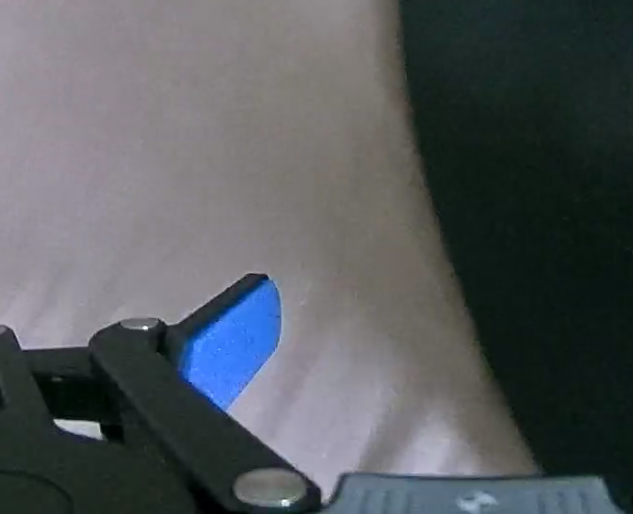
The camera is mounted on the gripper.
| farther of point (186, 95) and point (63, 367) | point (186, 95) |
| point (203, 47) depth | 348 mm |
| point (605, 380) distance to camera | 262 mm |
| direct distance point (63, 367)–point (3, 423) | 22 mm |
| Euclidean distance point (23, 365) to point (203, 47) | 281 mm |
